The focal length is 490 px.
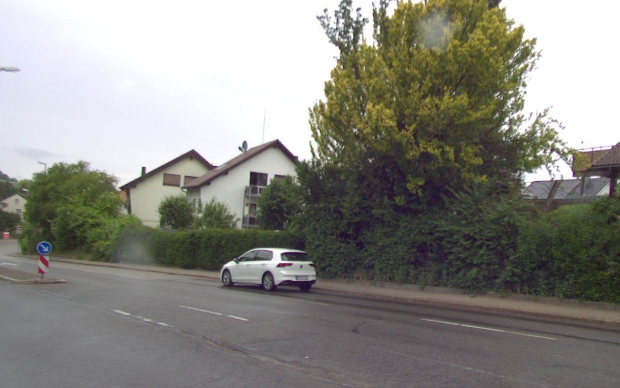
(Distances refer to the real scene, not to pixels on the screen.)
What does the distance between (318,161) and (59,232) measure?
3838cm

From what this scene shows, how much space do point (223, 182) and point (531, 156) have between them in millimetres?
33475

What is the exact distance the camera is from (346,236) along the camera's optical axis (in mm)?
22473

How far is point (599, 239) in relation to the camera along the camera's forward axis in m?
12.3

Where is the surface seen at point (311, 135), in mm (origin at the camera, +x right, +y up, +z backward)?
(134, 2422, -21283)

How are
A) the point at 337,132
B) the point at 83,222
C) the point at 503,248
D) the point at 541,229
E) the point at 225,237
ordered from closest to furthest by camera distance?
the point at 541,229
the point at 503,248
the point at 337,132
the point at 225,237
the point at 83,222

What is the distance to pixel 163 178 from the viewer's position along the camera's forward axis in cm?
6152

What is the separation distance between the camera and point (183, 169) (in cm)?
6232

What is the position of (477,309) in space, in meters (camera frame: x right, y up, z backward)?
(4.35, -2.92, -12.10)

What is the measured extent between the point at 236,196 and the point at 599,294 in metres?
39.7

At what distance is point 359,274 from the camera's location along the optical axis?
62.7ft

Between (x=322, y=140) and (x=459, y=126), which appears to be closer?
(x=459, y=126)

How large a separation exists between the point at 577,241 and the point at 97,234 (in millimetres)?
40349

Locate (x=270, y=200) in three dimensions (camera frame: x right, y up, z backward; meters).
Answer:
(-3.07, -0.54, -39.66)

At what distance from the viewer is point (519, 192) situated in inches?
602

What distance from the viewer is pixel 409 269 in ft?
57.0

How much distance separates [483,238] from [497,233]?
0.85 m

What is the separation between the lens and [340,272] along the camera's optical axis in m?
19.7

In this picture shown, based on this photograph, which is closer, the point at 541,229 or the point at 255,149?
the point at 541,229

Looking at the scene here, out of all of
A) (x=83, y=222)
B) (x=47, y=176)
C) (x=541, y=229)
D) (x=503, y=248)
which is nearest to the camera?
(x=541, y=229)

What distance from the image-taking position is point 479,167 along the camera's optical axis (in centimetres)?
1784

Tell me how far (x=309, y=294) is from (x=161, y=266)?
790 inches

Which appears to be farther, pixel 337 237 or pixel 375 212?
pixel 337 237
